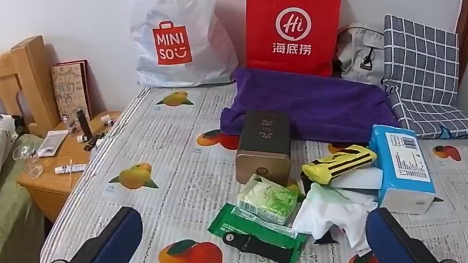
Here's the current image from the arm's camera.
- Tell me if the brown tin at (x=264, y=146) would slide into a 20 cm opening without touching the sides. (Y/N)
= Y.
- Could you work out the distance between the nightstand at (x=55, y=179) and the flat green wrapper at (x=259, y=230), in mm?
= 632
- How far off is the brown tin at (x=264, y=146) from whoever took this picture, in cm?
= 39.7
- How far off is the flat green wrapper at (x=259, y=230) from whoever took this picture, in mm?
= 342
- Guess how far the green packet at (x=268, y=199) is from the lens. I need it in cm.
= 35.8
